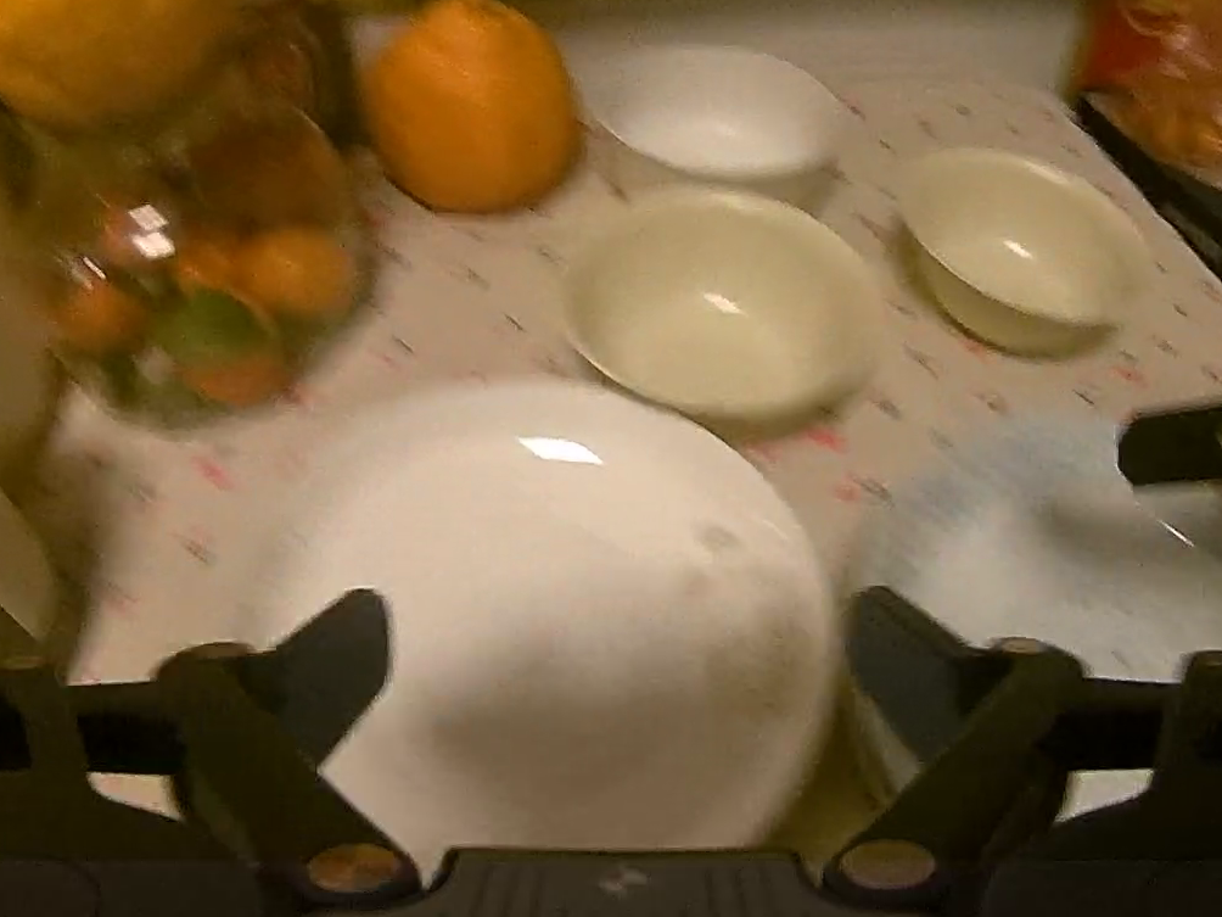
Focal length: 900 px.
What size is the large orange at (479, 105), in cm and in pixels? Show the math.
Real span ≈ 9.3 cm
Edges: (400, 185), (548, 37)
Span in pixels = √((548 - 400)² + (185 - 37)²) = 209 px
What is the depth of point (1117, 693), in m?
0.085
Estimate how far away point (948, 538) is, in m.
0.282
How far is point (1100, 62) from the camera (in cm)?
67.5
